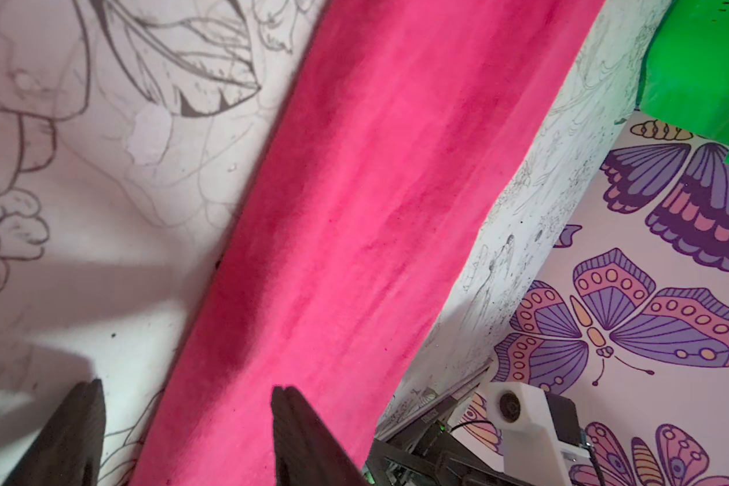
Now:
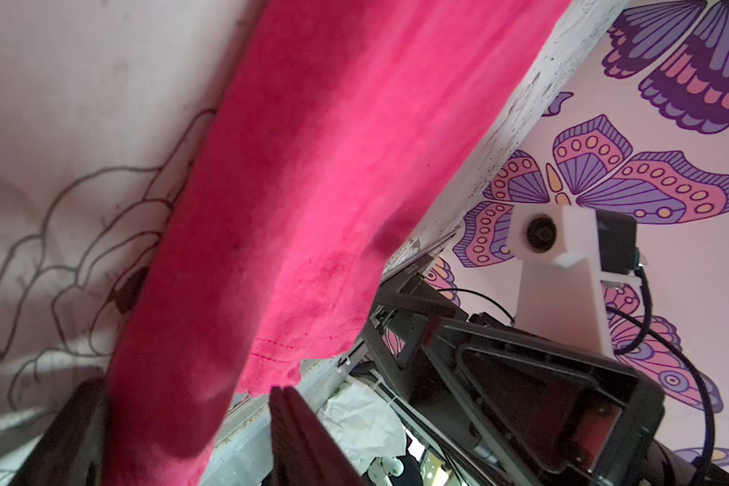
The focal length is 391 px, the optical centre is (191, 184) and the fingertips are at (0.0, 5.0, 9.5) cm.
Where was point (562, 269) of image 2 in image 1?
[529, 436]
